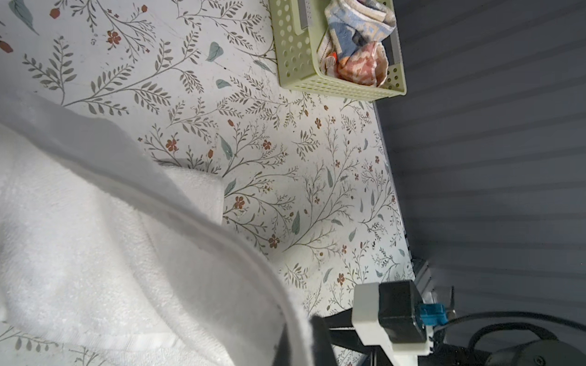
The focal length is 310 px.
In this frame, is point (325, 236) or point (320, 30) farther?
point (320, 30)

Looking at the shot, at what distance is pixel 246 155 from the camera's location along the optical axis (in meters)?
0.417

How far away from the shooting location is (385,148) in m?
0.708

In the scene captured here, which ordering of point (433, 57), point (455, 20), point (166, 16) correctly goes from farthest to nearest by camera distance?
point (433, 57) > point (455, 20) > point (166, 16)

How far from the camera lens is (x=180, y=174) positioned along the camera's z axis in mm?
329

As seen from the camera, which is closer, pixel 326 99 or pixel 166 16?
pixel 166 16

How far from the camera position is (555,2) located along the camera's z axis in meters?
0.498

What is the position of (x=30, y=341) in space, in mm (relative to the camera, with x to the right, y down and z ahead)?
(-199, 111, 254)

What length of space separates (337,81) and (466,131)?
0.370m

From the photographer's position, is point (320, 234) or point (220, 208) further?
point (320, 234)

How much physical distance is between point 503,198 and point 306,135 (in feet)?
1.454

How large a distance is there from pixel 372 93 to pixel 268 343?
1.762 feet

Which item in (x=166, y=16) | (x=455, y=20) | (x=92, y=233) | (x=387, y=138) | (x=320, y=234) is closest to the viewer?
(x=92, y=233)

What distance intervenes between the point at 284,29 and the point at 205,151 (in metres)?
0.214

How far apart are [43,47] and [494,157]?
72.6 cm

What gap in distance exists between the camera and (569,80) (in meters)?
0.516

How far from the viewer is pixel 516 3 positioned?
533mm

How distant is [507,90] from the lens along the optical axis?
0.579m

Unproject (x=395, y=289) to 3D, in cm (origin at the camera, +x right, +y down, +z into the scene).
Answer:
(7.4, 7.0, 22.8)

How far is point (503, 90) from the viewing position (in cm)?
58.3

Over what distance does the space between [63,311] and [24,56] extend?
0.639ft

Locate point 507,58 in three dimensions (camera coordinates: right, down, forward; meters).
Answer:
(0.408, -0.222, 0.565)

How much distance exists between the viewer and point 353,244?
22.45 inches
